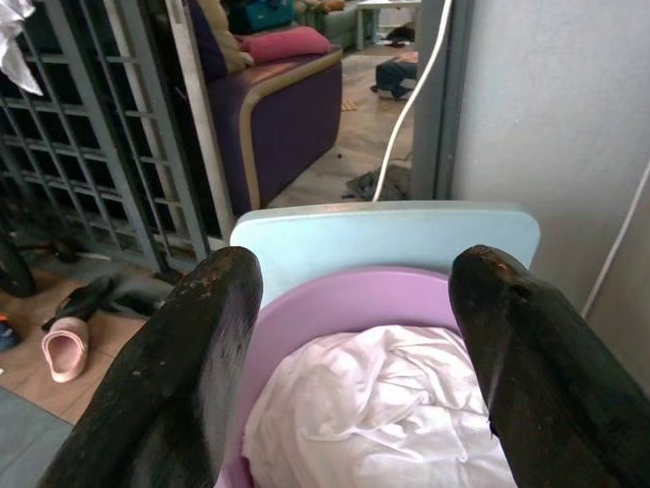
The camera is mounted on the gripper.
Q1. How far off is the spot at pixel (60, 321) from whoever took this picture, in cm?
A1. The camera is 112.6 cm from the spot at pixel (60, 321).

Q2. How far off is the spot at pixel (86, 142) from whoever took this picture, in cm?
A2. The camera is 117.5 cm from the spot at pixel (86, 142).

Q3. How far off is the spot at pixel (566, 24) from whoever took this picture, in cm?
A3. The camera is 62.5 cm from the spot at pixel (566, 24).

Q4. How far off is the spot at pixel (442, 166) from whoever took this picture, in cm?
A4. The camera is 78.5 cm from the spot at pixel (442, 166).

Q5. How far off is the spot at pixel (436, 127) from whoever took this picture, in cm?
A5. The camera is 74.2 cm from the spot at pixel (436, 127).

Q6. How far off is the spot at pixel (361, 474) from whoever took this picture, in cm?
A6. The camera is 32.2 cm from the spot at pixel (361, 474).

